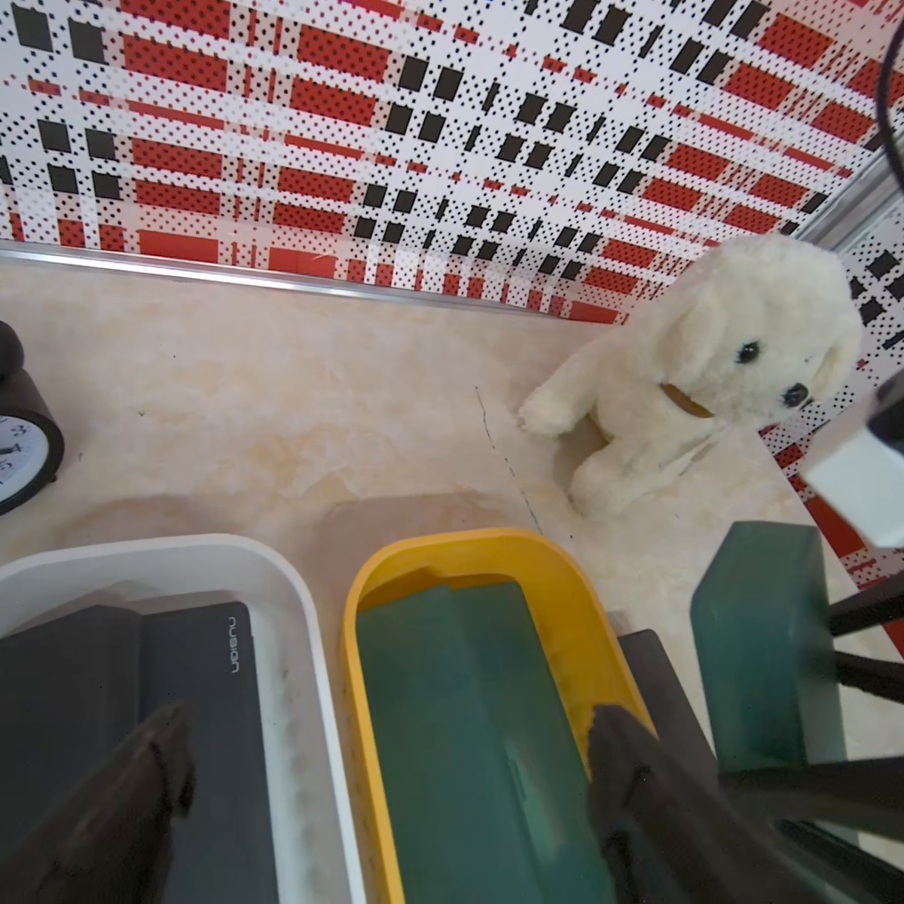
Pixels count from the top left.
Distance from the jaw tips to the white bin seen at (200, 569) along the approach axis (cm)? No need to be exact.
15 centimeters

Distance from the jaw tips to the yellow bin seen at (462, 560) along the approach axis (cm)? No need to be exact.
19 centimeters

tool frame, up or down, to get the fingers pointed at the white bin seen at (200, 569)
Down

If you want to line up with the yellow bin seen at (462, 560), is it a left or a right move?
Right

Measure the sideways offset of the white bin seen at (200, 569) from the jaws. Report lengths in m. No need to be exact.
Left by 0.10 meters

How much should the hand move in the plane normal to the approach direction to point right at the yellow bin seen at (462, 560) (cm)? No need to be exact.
Right by 5 centimeters; down by 11 centimeters

